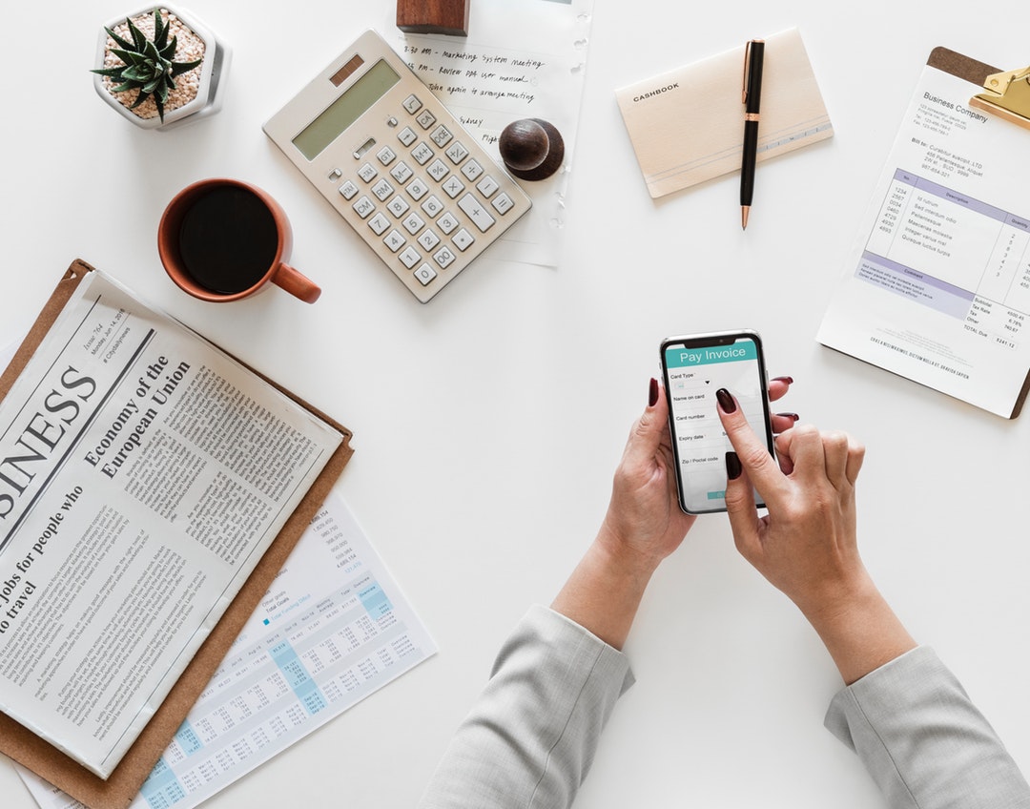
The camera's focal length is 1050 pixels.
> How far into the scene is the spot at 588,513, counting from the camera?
Roughly 84.3 cm from the viewpoint.
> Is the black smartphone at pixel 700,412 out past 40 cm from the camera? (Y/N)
Y.
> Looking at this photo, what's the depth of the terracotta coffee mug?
Close to 79.4 cm.
